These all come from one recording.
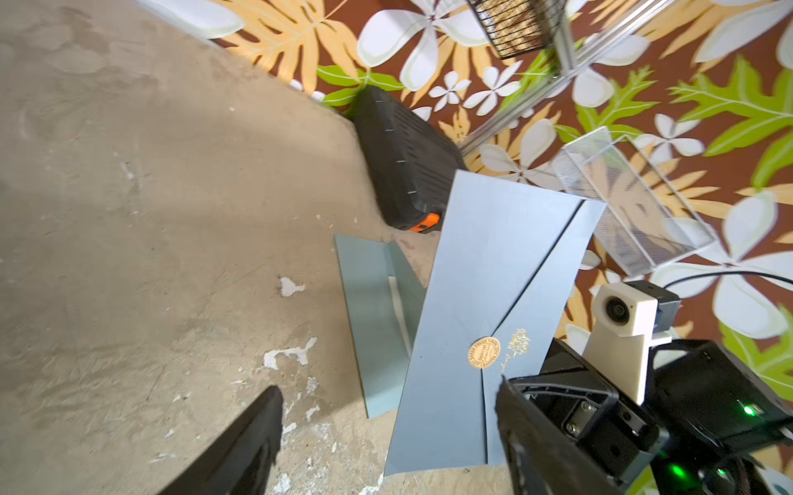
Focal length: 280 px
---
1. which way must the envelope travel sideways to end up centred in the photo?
Left
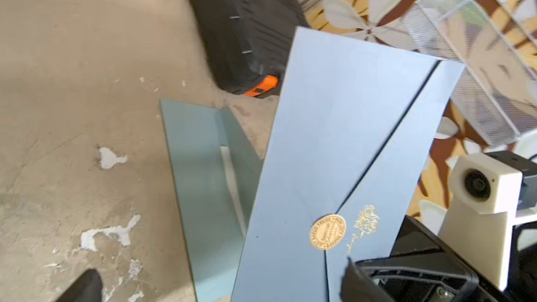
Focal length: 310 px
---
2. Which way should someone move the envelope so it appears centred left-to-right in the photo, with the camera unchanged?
Left
